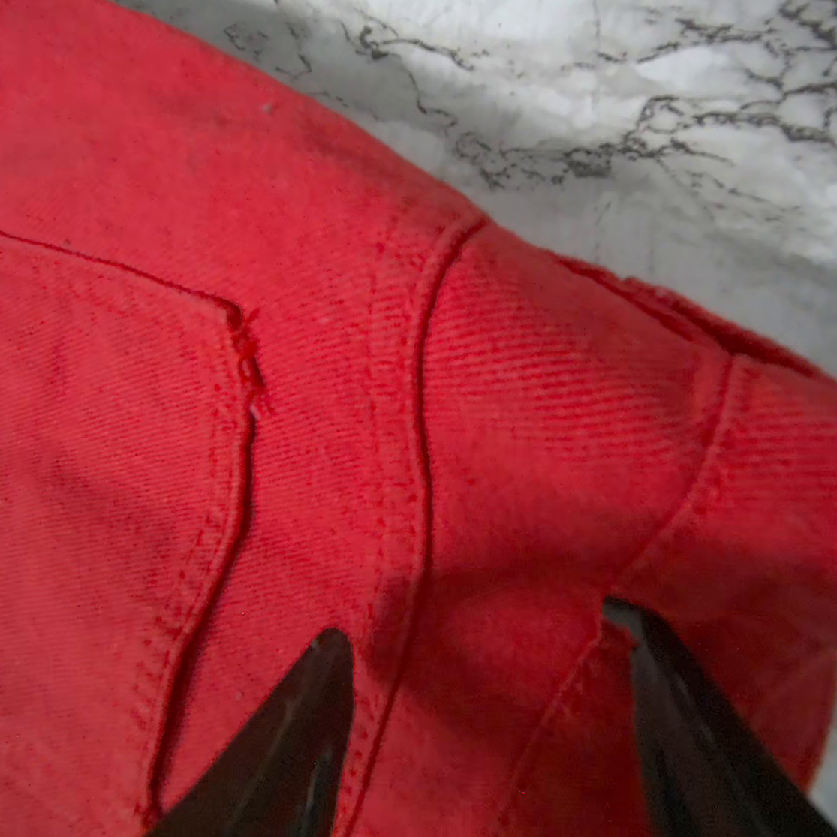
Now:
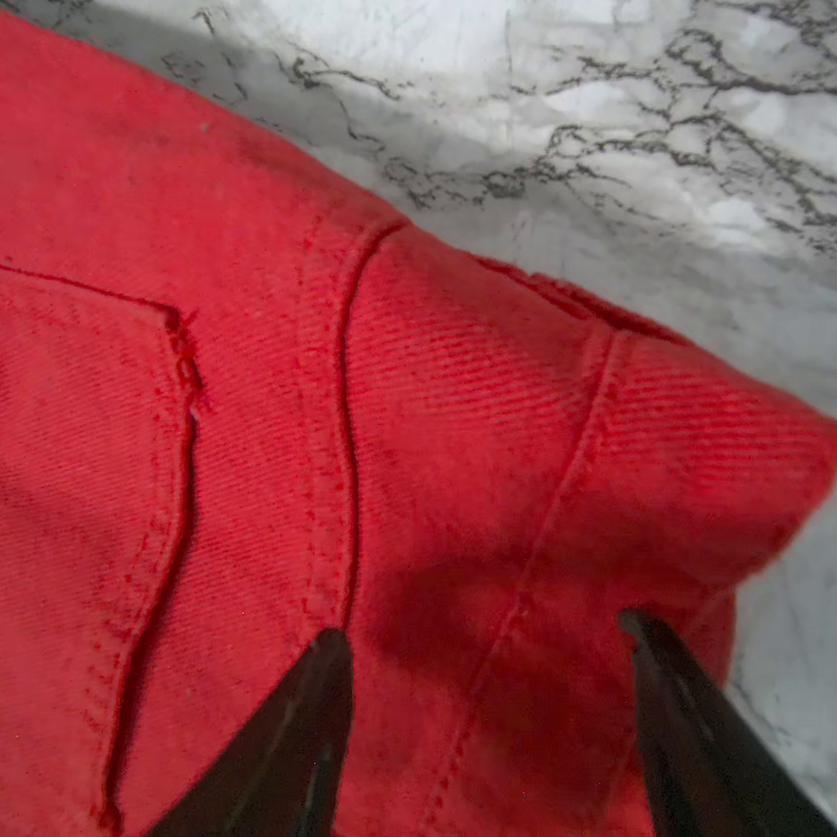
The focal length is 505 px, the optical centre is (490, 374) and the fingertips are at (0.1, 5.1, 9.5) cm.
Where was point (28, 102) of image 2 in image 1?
[87, 78]
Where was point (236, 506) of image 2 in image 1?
[296, 507]
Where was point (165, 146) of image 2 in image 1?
[225, 128]
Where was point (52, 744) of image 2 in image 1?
[98, 737]
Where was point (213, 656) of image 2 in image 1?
[264, 660]
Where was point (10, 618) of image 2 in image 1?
[63, 605]
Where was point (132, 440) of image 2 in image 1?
[189, 433]
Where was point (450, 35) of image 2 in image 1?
out of view
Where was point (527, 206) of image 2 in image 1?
[613, 186]
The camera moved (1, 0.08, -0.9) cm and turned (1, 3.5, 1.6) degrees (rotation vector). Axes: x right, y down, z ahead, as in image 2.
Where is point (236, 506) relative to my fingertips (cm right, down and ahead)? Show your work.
Match in image 1: (296, 507)
Lens distortion: small
Corrected for the turn = (296, 507) rotated by (-1, -3.5, -1.6) degrees = (263, 526)
Shift in x = 263 - 236 = 27 px
Pixels from centre = 263 - 490 = -227 px
Depth = (focal length * move right - pixels from centre * move ahead) / shift = (505 * 1 - (-227) * (-0.9)) / 27 = (505 - 204.3) / 27 = 300.7 / 27 = 11.1 cm
Right of the camera: about -5.6 cm
Down from the camera: about 2.7 cm
From the fingertips = (right, down, depth) - fingertips = (-5.6, 2.7, 11.1) - (0.1, 5.1, 9.5) = (-5.7, -2.4, 1.6) cm
Is that point where the fingertips would close? no
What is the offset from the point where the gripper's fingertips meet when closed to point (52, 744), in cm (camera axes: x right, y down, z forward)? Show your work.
Match in image 1: (98, 737)
Lens distortion: small
Corrected for the turn = (98, 737) rotated by (-1, -3.5, -1.6) degrees = (52, 782)
Shift in y = 782 - 744 = 38 px
Pixels from centre = 782 - 374 = 408 px
Depth = (focal length * move down - pixels from centre * move ahead) / shift = (505 * 0.08 - 408 * (-0.9)) / 38 = (40.4 - (-367.2)) / 38 = 407.6 / 38 = 10.7 cm
Right of the camera: about -9.3 cm
Down from the camera: about 7.3 cm
From the fingertips = (right, down, depth) - fingertips = (-9.3, 7.3, 10.7) - (0.1, 5.1, 9.5) = (-9.4, 2.2, 1.2) cm
Is that point where the fingertips would close? no
